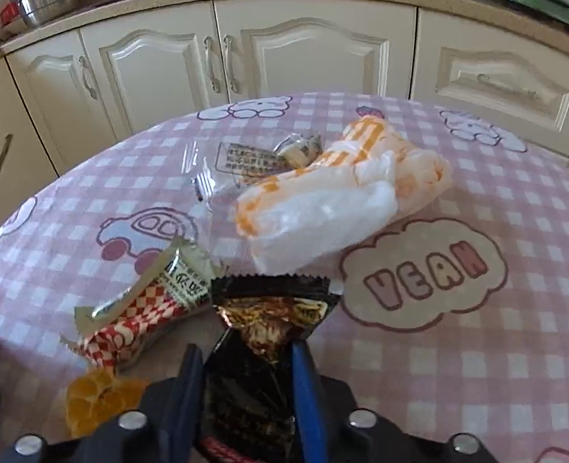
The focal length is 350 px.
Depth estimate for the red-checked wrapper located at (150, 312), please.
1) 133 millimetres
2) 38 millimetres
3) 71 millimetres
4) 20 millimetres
1)
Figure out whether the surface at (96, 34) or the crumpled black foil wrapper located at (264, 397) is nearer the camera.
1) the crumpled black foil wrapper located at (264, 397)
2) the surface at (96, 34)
1)
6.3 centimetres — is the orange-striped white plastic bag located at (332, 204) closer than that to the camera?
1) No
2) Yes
1)
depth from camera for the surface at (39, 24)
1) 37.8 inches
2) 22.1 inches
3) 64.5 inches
1)
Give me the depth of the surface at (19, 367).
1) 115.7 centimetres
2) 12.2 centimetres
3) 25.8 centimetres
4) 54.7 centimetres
2)
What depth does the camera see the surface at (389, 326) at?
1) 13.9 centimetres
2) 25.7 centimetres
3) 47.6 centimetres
1)
